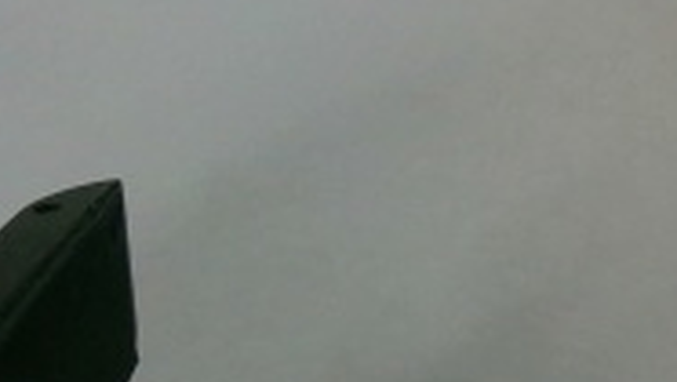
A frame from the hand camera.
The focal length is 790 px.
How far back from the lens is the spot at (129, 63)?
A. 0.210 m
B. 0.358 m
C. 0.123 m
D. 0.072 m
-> A.
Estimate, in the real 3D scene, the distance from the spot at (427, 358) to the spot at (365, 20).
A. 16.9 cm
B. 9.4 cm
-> B.
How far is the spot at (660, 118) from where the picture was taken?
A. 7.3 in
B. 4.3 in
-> A.
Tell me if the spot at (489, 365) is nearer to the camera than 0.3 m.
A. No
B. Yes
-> B.
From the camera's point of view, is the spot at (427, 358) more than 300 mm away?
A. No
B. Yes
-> A.
